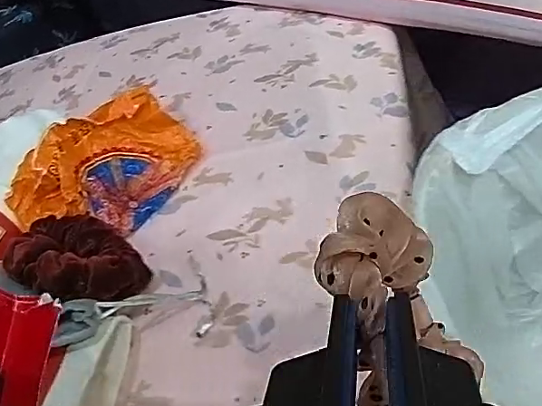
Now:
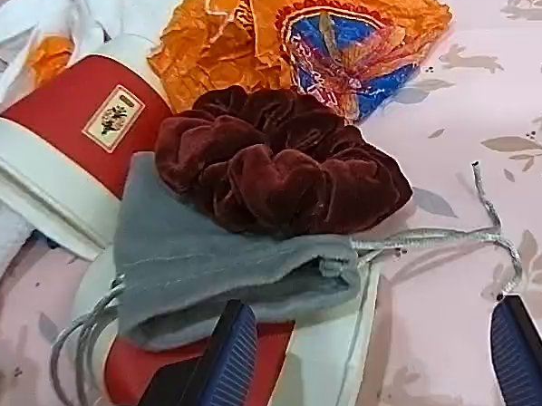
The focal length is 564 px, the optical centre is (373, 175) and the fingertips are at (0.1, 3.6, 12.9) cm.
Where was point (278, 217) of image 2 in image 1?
[58, 292]
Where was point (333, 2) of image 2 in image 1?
[121, 148]
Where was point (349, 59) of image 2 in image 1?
[130, 188]
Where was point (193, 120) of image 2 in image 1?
[22, 239]
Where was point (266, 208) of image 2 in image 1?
[52, 288]
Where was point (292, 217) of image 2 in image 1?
[65, 291]
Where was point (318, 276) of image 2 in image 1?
[72, 321]
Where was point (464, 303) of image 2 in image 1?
[181, 339]
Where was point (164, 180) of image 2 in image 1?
[9, 276]
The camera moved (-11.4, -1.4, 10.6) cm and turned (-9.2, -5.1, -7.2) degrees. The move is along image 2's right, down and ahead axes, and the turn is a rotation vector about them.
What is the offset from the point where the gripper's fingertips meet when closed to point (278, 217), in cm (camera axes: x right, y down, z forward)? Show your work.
Match in image 1: (58, 292)
Lens distortion: too large to triangulate
Depth ≈ 16.7 cm
Right of the camera = (x - centre x) * depth / focal length = (278 - 373) * 16.7 / 564 = -2.8 cm
Down from the camera = (y - centre y) * depth / focal length = (217 - 175) * 16.7 / 564 = 1.2 cm
Offset = (right, down, depth) - fingertips = (-2.8, 1.2, 16.7) - (0.1, 3.6, 12.9) = (-2.9, -2.4, 3.8) cm
Is that point where the fingertips would close? no
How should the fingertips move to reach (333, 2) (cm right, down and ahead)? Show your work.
Match in image 1: (121, 148)
Lens distortion: too large to triangulate
Depth ≈ 25.6 cm
Right of the camera ≈ -1.9 cm
Down from the camera ≈ -8.1 cm
Offset = (right, down, depth) - fingertips = (-1.9, -8.1, 25.6) - (0.1, 3.6, 12.9) = (-2.0, -11.7, 12.7) cm
Is that point where the fingertips would close? no
